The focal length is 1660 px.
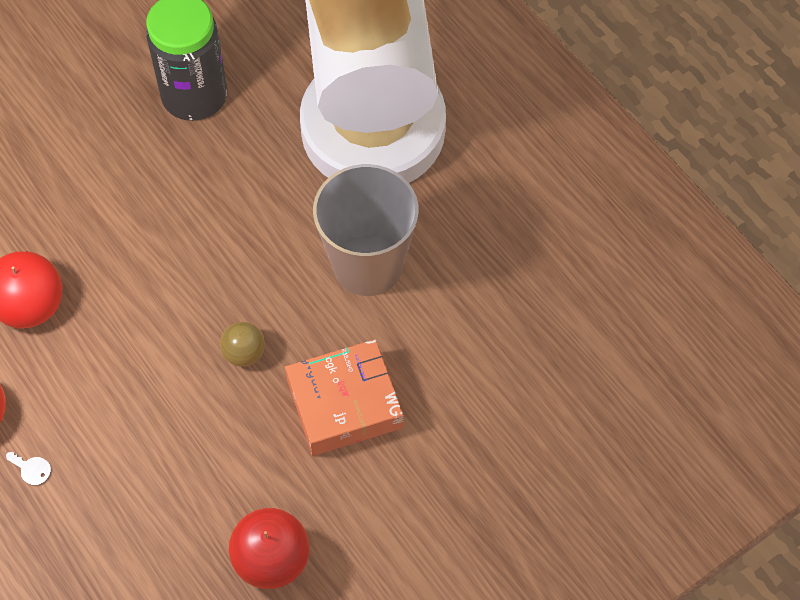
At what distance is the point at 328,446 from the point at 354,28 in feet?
1.176

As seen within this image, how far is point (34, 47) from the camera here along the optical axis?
64.71 inches

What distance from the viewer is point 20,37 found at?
5.410 feet

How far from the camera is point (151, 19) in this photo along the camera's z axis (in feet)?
4.940

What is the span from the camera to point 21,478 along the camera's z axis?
1443mm

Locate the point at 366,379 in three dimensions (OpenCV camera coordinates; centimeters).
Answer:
(-2.9, 6.9, 145.0)

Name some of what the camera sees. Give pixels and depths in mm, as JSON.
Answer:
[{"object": "box", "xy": [344, 397], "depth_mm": 1442}, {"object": "jar", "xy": [186, 58], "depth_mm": 1509}]

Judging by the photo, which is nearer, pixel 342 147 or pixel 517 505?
pixel 517 505

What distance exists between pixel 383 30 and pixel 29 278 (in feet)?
1.244

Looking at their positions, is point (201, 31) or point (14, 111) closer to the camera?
point (201, 31)

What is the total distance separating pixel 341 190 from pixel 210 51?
0.598 feet

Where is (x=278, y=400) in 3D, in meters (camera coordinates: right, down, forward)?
(-0.108, 0.089, 1.475)

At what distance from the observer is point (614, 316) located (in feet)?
4.958

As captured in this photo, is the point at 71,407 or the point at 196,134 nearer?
the point at 71,407

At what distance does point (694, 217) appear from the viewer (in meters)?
1.557

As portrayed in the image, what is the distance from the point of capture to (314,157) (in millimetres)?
1562

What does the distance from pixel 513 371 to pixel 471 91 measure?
30.0cm

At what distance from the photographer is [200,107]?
1580 mm
